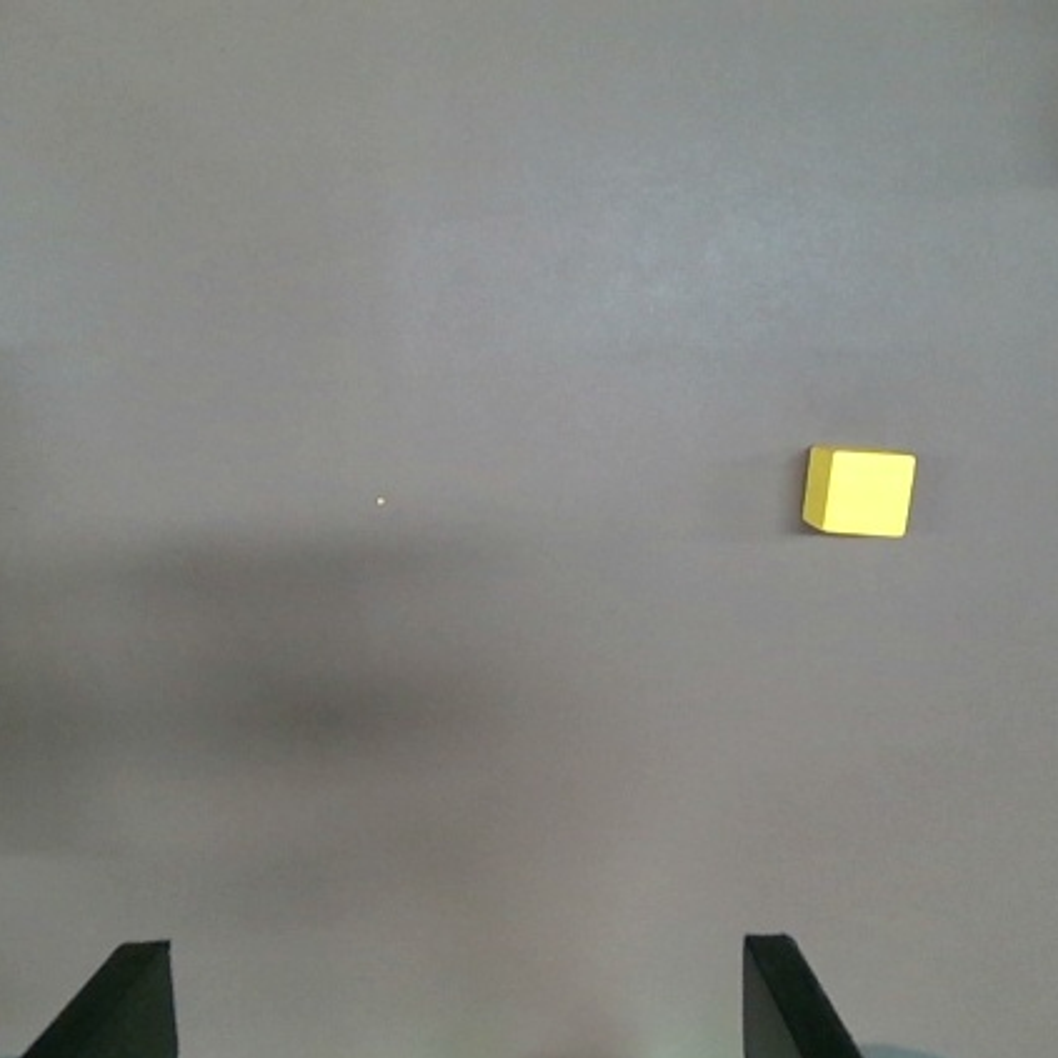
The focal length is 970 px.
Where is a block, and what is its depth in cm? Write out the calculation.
Pixel: (859, 488)
Opposite edges: (805, 489), (912, 496)
Size in pixels = √((912 − 805)² + (496 − 489)²) = 107 px
Actual size ≈ 6.3 cm
Distance = focal length × actual size ÷ size in pixels = 970 × 6.3 ÷ 107 = 57.1 cm
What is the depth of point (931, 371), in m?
0.60
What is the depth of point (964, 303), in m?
0.59
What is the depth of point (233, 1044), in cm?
72.2
